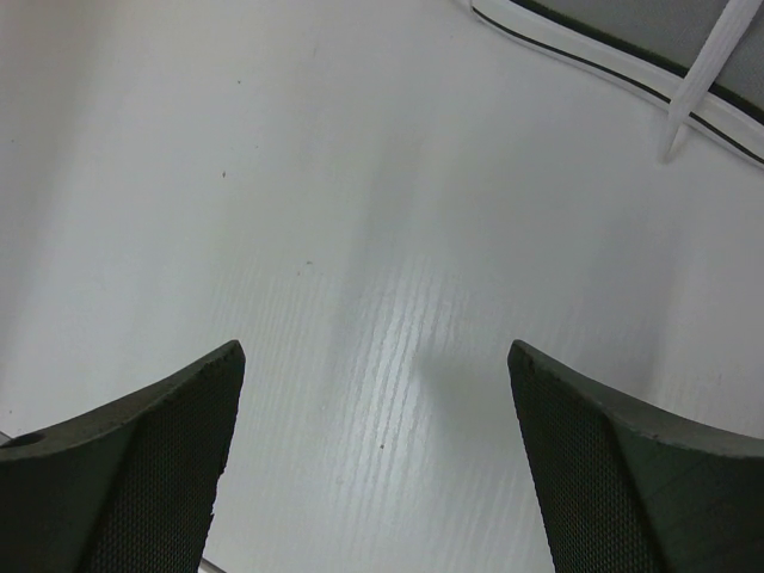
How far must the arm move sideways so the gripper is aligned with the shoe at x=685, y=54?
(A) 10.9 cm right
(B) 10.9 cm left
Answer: A
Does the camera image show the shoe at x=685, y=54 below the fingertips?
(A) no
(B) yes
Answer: A
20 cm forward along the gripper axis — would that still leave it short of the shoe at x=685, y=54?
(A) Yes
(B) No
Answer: B
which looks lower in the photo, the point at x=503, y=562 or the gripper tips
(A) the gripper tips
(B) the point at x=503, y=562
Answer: B
